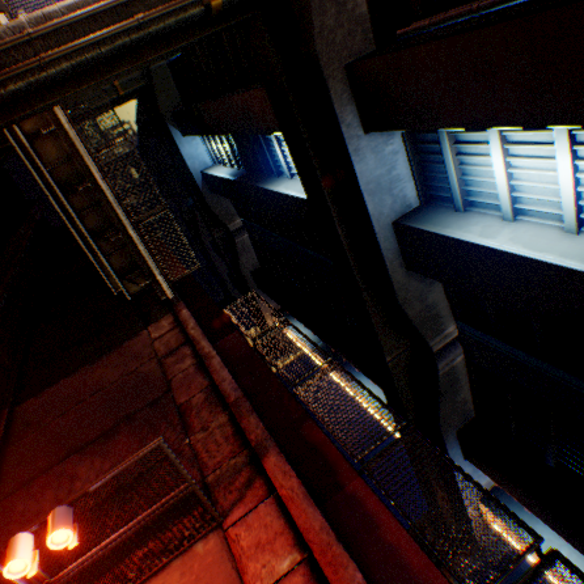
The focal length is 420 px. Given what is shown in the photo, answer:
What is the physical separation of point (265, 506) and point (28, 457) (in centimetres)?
720

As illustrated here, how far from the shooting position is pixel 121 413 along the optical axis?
10.8 m

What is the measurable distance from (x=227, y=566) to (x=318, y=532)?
5.12 ft

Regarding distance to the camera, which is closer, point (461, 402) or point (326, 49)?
point (326, 49)

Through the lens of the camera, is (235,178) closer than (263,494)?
No

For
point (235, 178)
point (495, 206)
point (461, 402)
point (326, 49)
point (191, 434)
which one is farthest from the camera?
point (235, 178)

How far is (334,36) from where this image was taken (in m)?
11.7

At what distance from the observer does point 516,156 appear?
36.5ft

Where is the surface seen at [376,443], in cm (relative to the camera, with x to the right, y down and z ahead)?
(146, 262, 766)

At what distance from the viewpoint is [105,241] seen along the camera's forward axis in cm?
1518

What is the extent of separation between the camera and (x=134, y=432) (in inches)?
392

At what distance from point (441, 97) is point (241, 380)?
8388 millimetres

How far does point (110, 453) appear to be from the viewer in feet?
31.7

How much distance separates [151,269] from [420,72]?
10.2 meters

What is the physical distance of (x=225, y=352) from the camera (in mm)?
11522

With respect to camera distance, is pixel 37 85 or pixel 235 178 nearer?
pixel 37 85

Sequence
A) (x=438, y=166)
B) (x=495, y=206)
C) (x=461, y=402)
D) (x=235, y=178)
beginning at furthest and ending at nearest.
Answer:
(x=235, y=178) → (x=461, y=402) → (x=438, y=166) → (x=495, y=206)

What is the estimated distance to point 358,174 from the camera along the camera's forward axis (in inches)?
535

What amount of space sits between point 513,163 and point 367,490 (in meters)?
9.26

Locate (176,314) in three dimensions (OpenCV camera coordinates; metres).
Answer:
(-3.93, 0.75, 14.03)

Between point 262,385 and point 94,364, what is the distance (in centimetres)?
665

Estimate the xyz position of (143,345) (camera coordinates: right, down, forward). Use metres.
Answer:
(-4.74, 1.66, 13.23)

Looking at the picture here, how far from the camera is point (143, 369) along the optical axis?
12030mm
